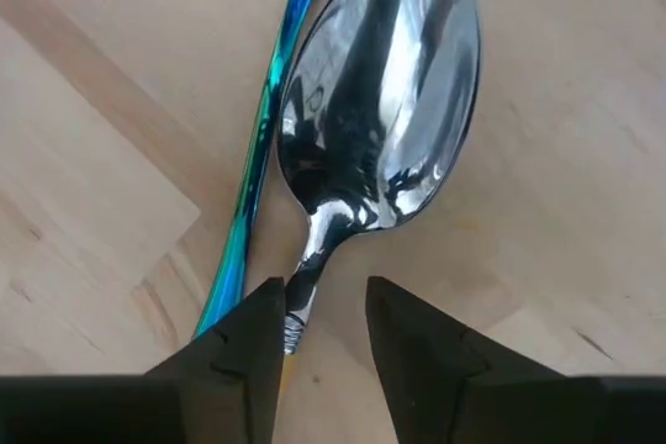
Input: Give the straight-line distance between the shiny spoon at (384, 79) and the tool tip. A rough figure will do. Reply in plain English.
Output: Distance from the fingertips to the shiny spoon at (384, 79): 2 in.
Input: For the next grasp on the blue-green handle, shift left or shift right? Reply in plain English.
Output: Measured against the claw, the blue-green handle lies left.
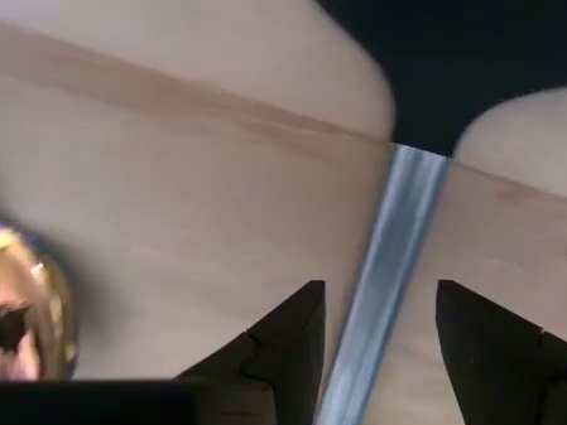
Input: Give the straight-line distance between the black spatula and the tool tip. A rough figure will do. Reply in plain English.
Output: Distance from the fingertips to the black spatula: 3 in.
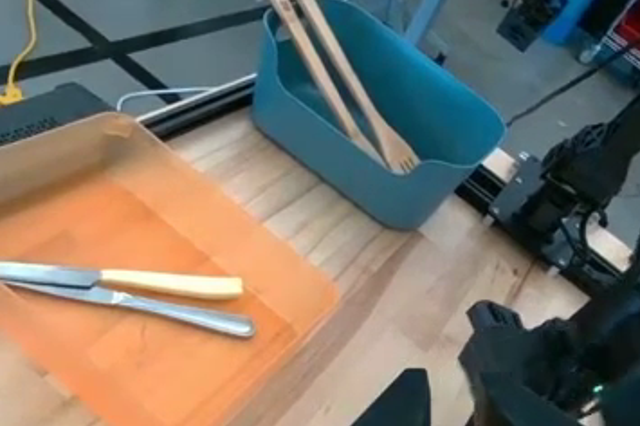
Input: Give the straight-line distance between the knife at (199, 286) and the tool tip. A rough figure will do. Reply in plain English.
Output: Distance from the fingertips to the knife at (199, 286): 16 in.
